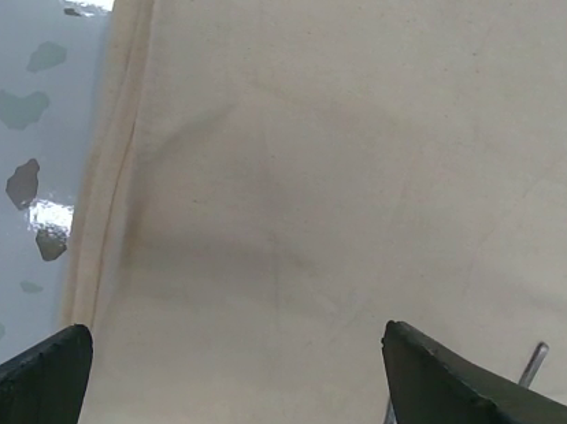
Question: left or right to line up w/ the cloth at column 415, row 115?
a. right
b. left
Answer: a. right

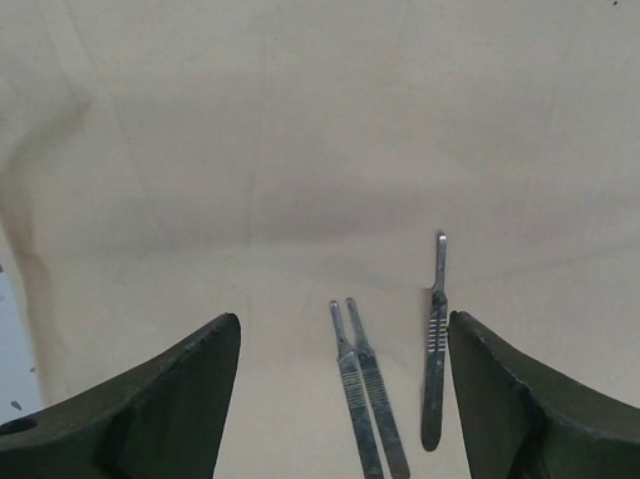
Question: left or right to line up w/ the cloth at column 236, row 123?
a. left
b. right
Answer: a. left

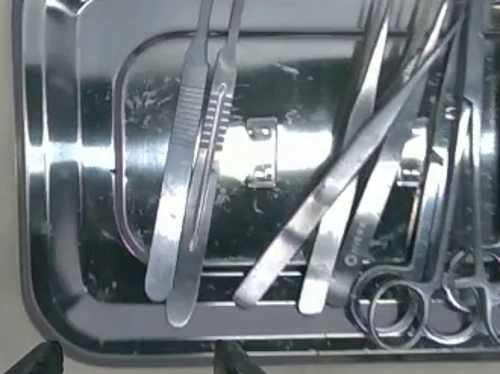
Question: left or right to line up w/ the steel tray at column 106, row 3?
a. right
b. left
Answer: b. left

